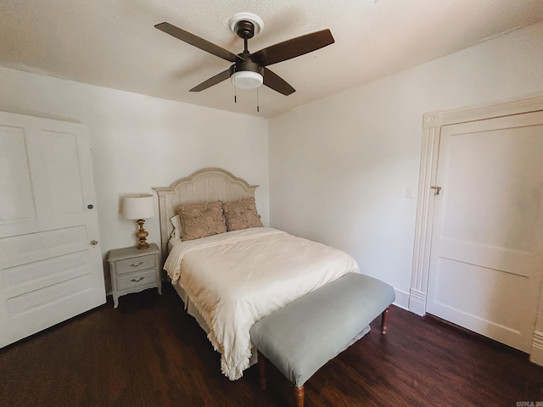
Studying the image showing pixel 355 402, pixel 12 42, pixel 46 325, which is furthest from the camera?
pixel 46 325

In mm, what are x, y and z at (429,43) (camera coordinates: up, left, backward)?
(1280, -1266, -1716)

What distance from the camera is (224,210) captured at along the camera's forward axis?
3.14 metres

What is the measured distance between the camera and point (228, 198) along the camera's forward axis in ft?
11.5

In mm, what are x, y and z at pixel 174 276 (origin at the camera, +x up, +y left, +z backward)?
(-750, 992, -2189)

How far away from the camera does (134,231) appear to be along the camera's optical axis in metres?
2.74

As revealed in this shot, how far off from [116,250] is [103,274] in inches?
11.1

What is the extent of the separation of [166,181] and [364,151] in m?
2.59

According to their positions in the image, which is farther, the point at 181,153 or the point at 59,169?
the point at 181,153

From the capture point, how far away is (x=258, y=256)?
210 centimetres

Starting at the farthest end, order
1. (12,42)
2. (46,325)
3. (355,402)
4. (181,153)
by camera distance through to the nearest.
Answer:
1. (181,153)
2. (46,325)
3. (12,42)
4. (355,402)

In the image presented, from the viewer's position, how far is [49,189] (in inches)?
78.7

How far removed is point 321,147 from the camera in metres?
3.01

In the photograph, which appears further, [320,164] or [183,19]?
[320,164]

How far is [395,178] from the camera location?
231 cm

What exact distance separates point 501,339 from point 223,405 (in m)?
2.27

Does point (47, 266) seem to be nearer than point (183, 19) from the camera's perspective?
No

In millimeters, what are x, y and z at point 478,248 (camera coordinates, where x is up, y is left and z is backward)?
(-395, -1796, -1863)

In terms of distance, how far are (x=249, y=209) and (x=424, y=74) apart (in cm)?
254

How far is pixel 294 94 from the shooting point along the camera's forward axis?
9.00 feet

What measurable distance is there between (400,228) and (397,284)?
0.63 metres

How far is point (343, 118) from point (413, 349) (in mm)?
2494

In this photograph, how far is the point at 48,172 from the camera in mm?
1993
